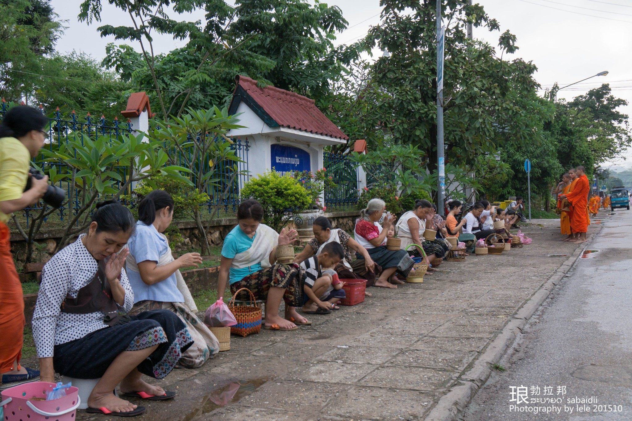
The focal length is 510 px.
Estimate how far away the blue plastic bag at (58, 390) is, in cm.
260.5
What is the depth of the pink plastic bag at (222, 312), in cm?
450.8
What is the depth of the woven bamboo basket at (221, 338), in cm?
448.8
